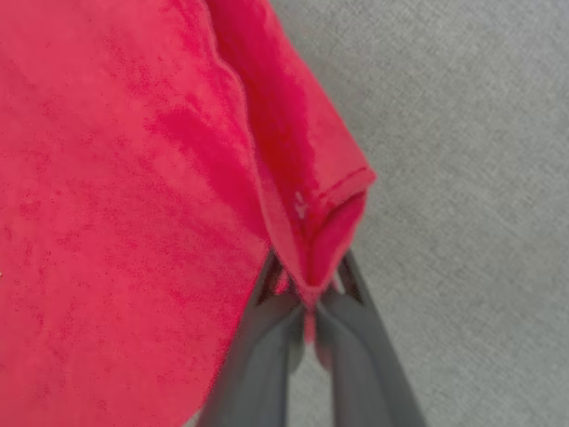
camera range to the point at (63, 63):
175 millimetres
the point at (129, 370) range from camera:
182 millimetres
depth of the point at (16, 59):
174 millimetres
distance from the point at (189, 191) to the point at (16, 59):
82 millimetres
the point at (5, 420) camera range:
181 millimetres
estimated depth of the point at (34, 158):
177 millimetres
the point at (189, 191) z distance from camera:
181 millimetres
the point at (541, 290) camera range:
198 millimetres
